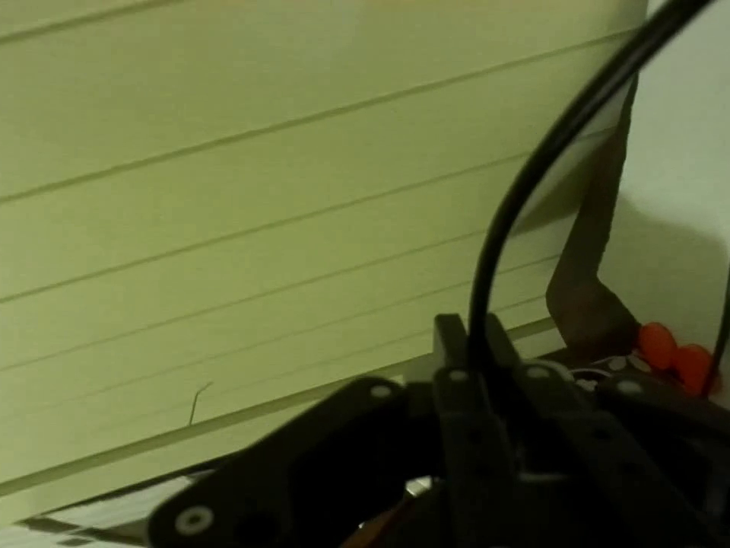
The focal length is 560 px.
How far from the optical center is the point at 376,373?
65.1cm

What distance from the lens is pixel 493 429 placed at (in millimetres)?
98

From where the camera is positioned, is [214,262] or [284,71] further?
[214,262]

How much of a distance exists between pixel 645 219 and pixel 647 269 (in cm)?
3.2

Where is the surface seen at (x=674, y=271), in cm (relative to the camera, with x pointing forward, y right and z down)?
(32.5, 18.1, -0.2)

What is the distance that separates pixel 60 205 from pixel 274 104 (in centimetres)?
13.3

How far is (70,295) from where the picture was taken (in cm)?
37.8

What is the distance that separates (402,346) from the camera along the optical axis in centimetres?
61.2

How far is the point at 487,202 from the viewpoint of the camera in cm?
43.4

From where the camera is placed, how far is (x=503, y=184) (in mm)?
421

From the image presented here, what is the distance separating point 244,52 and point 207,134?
5.3 cm

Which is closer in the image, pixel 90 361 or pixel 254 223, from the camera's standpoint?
pixel 254 223

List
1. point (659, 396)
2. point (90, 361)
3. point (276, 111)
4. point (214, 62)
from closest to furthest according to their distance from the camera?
1. point (659, 396)
2. point (214, 62)
3. point (276, 111)
4. point (90, 361)

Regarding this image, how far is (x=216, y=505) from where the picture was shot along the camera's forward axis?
86 mm

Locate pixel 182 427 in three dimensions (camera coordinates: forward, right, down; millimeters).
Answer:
(619, -203, 170)

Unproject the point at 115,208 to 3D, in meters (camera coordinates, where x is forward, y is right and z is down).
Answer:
(0.328, -0.146, -0.038)

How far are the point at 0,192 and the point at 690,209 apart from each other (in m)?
0.368

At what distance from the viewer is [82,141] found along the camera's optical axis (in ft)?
0.934

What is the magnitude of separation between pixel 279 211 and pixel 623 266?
0.231 m

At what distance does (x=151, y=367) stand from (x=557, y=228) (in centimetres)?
37.7

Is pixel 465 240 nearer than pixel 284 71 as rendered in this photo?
No

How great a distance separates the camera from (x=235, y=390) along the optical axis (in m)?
0.582

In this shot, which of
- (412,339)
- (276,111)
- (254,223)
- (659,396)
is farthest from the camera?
(412,339)
